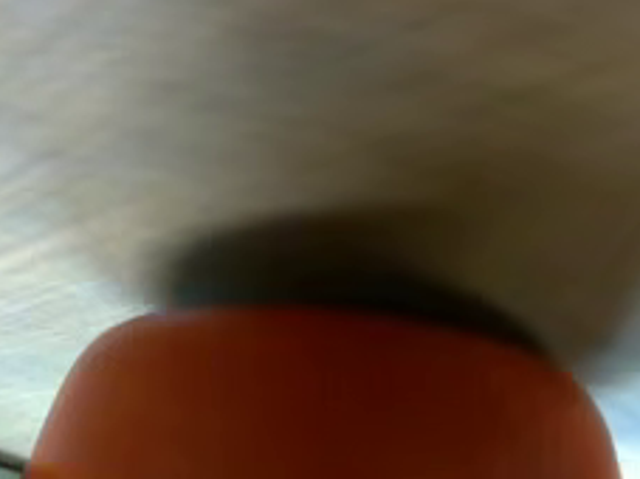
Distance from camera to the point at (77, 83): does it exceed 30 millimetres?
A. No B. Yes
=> B. Yes
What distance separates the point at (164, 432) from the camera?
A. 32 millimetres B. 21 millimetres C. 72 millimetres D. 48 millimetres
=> C. 72 millimetres
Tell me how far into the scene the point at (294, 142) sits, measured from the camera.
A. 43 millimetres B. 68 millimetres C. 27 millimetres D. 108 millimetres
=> B. 68 millimetres
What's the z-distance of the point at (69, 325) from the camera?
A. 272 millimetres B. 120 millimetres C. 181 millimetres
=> B. 120 millimetres
